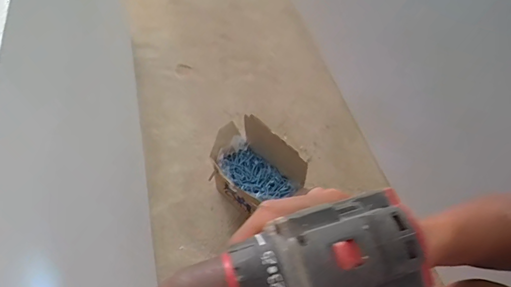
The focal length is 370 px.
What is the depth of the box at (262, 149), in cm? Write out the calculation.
Endpoints: (227, 123), (303, 193)
Physical size ≈ 20.4 cm
Size in the image = √((303 − 227)² + (193 − 123)²) = 103 px
Distance = focal length × physical size ÷ size in the image = 370 × 20.4 ÷ 103 = 73.3 cm
